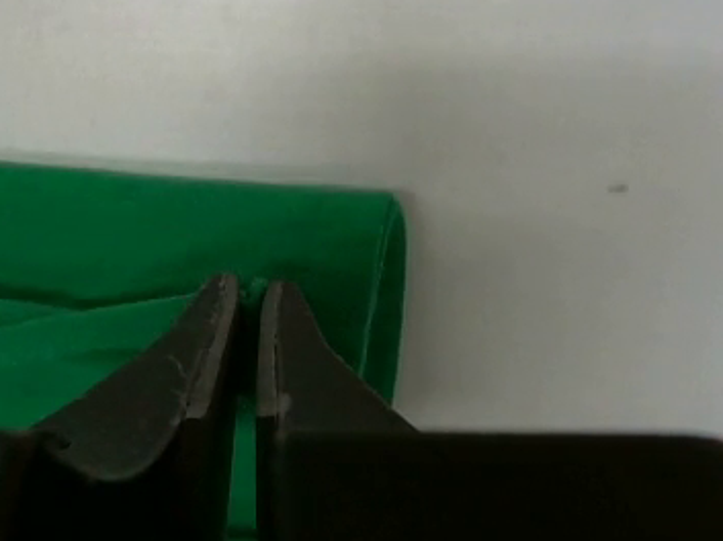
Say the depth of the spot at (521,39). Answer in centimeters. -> 18.4cm
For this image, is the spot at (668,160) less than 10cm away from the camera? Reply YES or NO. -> NO
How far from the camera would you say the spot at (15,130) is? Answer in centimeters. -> 19.4cm
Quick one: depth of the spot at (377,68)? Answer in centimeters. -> 18.7cm
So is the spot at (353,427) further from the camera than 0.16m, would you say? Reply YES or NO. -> NO
